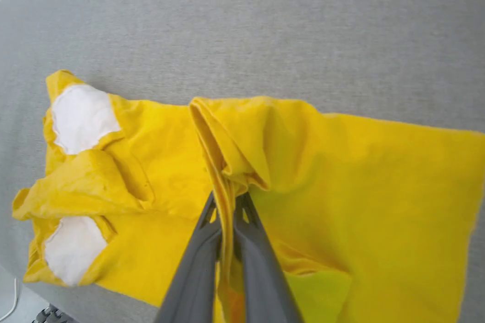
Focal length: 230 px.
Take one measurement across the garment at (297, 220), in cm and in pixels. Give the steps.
True span ≈ 29.9 cm
Edge pixels: (45, 175), (466, 251)
Span in the image = √((466 - 45)² + (251 - 175)²) = 428 px
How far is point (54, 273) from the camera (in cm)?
19.3
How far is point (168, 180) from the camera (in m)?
0.166
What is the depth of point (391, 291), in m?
0.121
